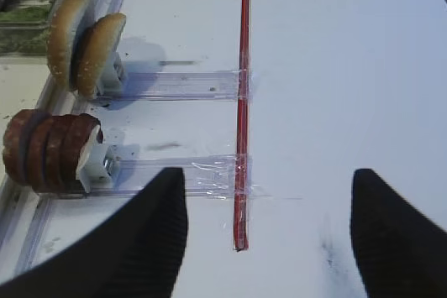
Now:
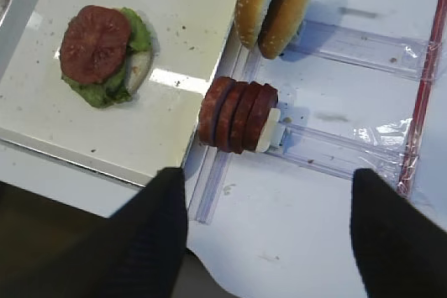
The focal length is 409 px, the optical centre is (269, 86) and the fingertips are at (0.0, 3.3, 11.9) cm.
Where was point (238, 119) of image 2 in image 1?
[53, 143]
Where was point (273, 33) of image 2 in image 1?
[86, 60]
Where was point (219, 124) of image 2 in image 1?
[30, 150]
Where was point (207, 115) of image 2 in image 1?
[14, 136]
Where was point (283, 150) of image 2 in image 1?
[114, 184]
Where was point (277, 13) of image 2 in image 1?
[89, 40]
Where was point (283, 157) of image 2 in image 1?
[115, 193]
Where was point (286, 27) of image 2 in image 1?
[99, 50]
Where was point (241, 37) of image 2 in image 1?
[53, 68]
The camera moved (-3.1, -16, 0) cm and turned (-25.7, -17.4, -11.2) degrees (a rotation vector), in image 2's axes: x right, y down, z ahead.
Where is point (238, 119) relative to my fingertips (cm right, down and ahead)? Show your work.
Same point in image 1: (53, 143)
Lens distortion: small
Without the rotation = (53, 143) rotated by (25.7, 17.4, 11.2) degrees = (198, -72)
Shift in y = -72 - 119 = -191 px
Pixels from centre = -72 - 86 = -158 px
Depth = (focal length * move down - pixels from centre * move ahead) / shift = (409 * (-16) - (-158) * 0) / (-191) = (-6544 - 0) / (-191) = -6544 / (-191) = 34.3 cm
Right of the camera = (x - centre x) * depth / focal length = (238 - 269) * 34.3 / 409 = -2.6 cm
Down from the camera = (y - centre y) * depth / focal length = (119 - 86) * 34.3 / 409 = 2.8 cm
Offset = (right, down, depth) - fingertips = (-2.6, 2.8, 34.3) - (0.0, 3.3, 11.9) = (-2.6, -0.5, 22.4) cm
Would the fingertips close on that exact spot? no
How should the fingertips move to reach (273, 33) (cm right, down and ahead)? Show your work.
Same point in image 1: (86, 60)
Lens distortion: small
Without the rotation = (86, 60) rotated by (25.7, 17.4, 11.2) degrees = (233, -160)
Shift in y = -160 - 33 = -193 px
Pixels from centre = -160 - 86 = -246 px
Depth = (focal length * move down - pixels from centre * move ahead) / shift = (409 * (-16) - (-246) * 0) / (-193) = (-6544 - 0) / (-193) = -6544 / (-193) = 33.9 cm
Right of the camera = (x - centre x) * depth / focal length = (273 - 269) * 33.9 / 409 = 0.3 cm
Down from the camera = (y - centre y) * depth / focal length = (33 - 86) * 33.9 / 409 = -4.4 cm
Offset = (right, down, depth) - fingertips = (0.3, -4.4, 33.9) - (0.0, 3.3, 11.9) = (0.3, -7.7, 22.0) cm
Would the fingertips close on that exact spot? no
